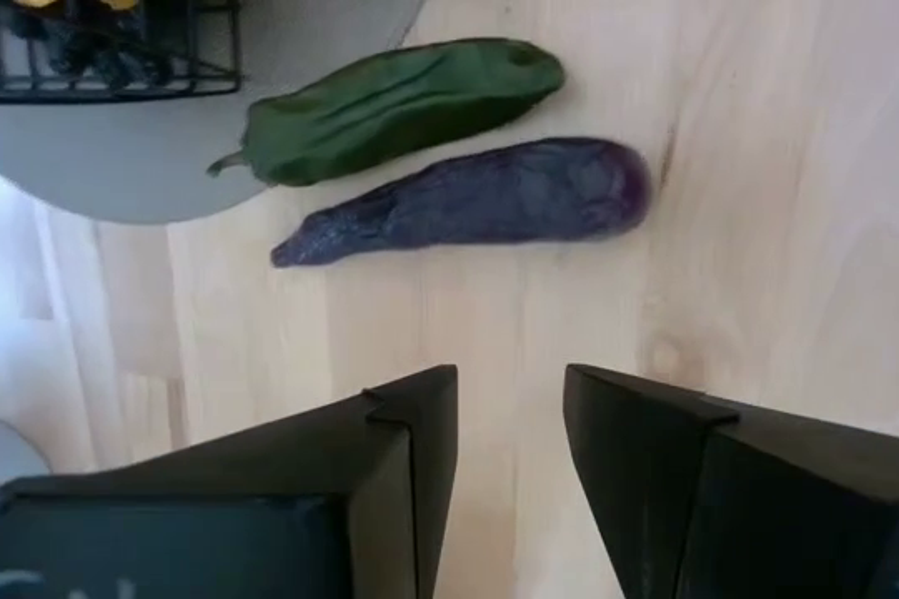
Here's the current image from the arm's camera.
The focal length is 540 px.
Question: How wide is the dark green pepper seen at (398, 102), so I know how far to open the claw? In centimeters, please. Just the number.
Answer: 4

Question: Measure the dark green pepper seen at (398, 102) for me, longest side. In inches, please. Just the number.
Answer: 5

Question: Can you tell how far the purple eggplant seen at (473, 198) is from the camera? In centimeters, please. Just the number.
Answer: 18

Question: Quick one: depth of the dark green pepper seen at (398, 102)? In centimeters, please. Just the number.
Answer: 18

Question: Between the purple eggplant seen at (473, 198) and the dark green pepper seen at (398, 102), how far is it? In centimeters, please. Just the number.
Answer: 4

